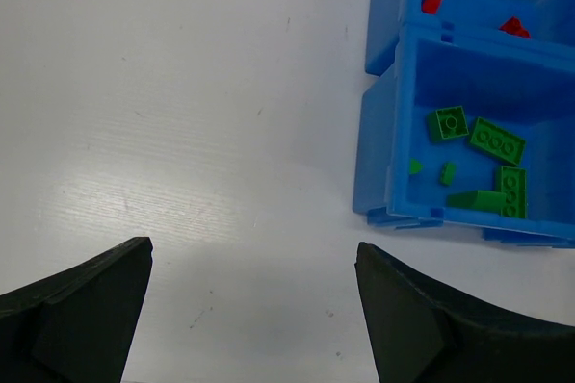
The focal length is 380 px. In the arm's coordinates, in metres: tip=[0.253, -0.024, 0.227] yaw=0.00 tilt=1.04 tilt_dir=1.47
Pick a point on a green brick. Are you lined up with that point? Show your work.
Green brick: at (482, 200)
Spot straight below the gripper: (219, 255)
Offset right in the picture ≈ 0.244 m
Offset up in the picture ≈ 0.054 m
Picture right, in the arm's axes = (cos(yaw), sin(yaw)) = (cos(0.00), sin(0.00)) = (1.000, 0.000)
Picture up, in the arm's axes = (-sin(yaw), cos(yaw)) = (0.000, 1.000)
Move = offset right · picture right + offset up · picture up = 0.244 · (1.000, 0.000) + 0.054 · (0.000, 1.000) = (0.244, 0.054) m
New position = tip + move = (0.253, -0.024) + (0.244, 0.054) = (0.497, 0.030) m
Length of the move = √(0.244² + 0.054²) = 0.250 m
Lined up (within 0.02 m)? 0.250 ≥ 0.02, so no
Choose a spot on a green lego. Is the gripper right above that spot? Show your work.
Green lego: at (494, 140)
Spot straight below the gripper: (219, 255)
Offset right in the picture ≈ 0.295 m
Offset up in the picture ≈ 0.128 m
Picture right, in the arm's axes = (cos(yaw), sin(yaw)) = (cos(0.00), sin(0.00)) = (1.000, 0.000)
Picture up, in the arm's axes = (-sin(yaw), cos(yaw)) = (0.000, 1.000)
Move = offset right · picture right + offset up · picture up = 0.295 · (1.000, 0.000) + 0.128 · (0.000, 1.000) = (0.295, 0.128) m
New position = tip + move = (0.253, -0.024) + (0.295, 0.128) = (0.548, 0.104) m
Length of the move = √(0.295² + 0.128²) = 0.322 m
Lined up (within 0.02 m)? 0.322 ≥ 0.02, so no
